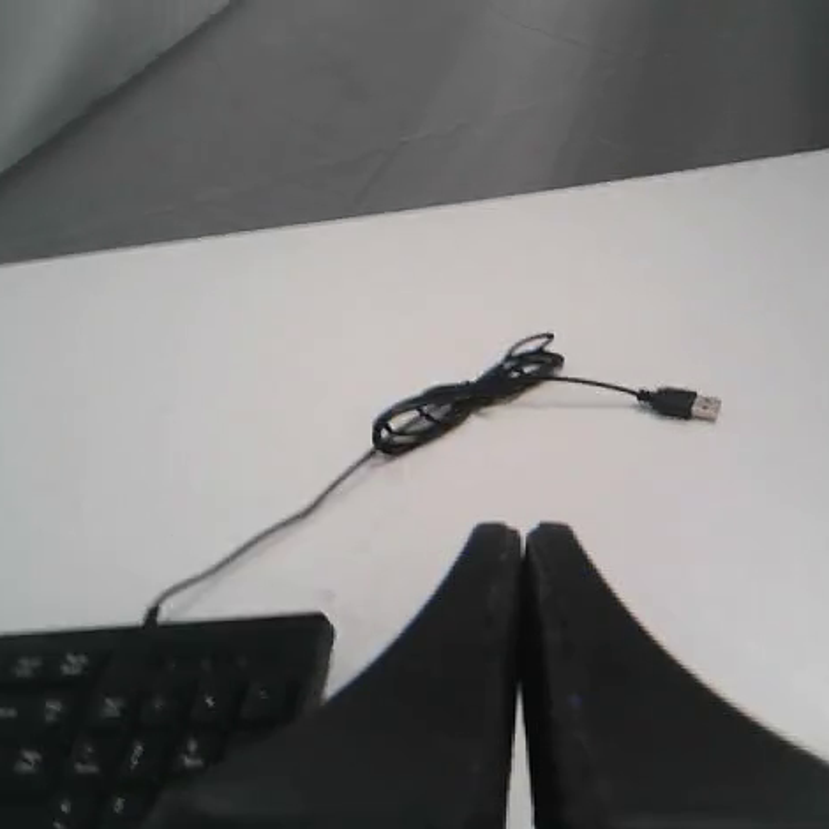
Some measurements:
How long is a straight line from the fingertips to the keyboard seen at x=74, y=727? Measure in inches.
10
